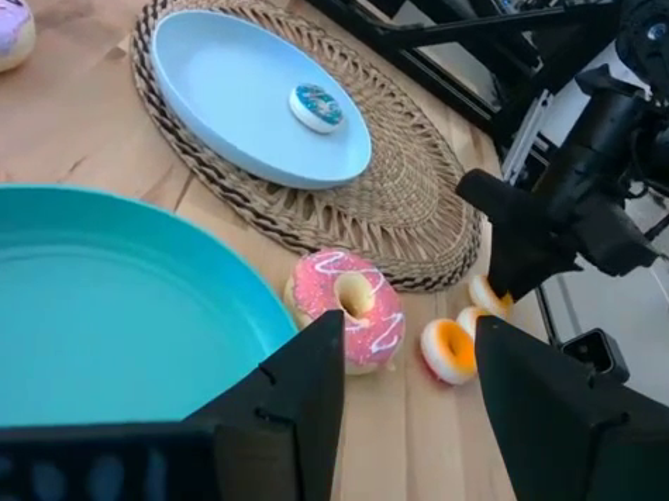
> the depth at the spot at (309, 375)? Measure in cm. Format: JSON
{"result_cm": 7.3}
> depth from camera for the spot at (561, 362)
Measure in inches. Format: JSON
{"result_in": 3.0}
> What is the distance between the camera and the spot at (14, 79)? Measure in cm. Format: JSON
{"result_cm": 28.2}
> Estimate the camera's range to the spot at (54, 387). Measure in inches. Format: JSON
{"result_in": 7.9}
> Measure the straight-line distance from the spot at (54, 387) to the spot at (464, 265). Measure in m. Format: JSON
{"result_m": 0.338}
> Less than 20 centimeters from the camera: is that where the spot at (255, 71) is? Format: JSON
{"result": false}
